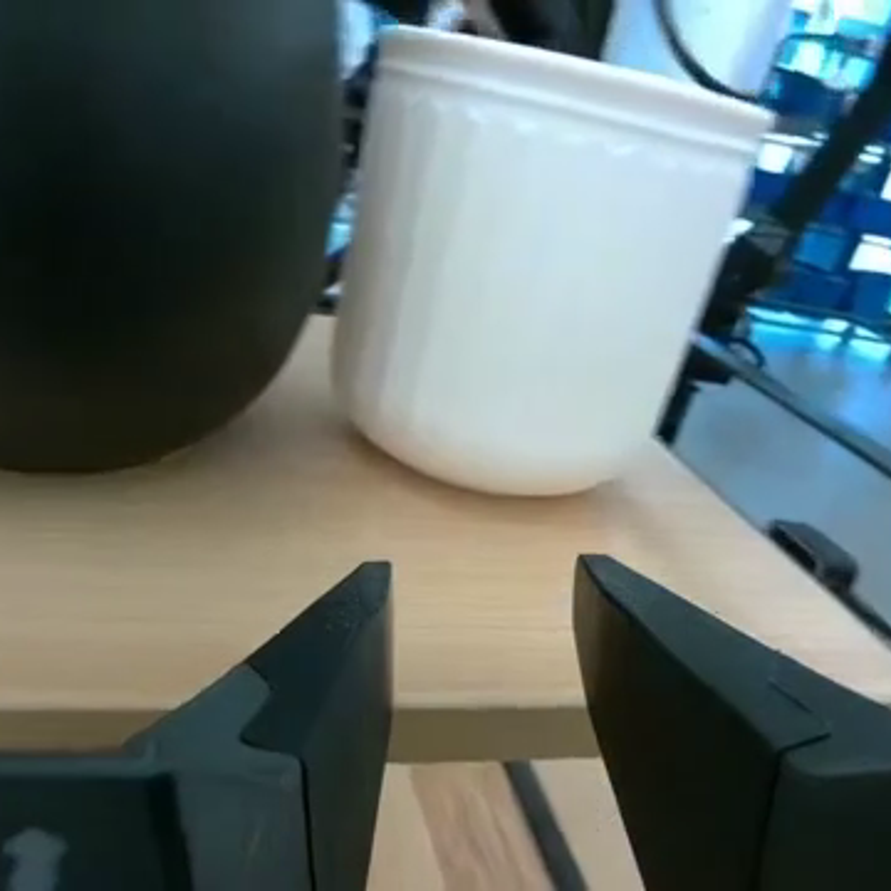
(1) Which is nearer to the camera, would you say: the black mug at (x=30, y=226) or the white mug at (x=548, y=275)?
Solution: the black mug
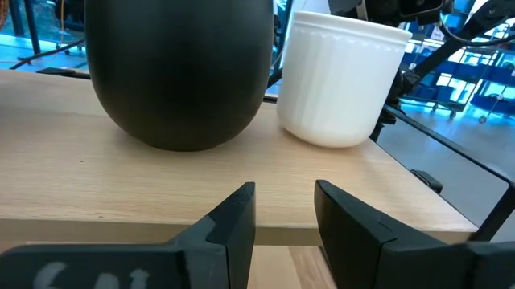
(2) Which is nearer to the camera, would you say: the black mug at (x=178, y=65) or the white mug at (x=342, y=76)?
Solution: the black mug
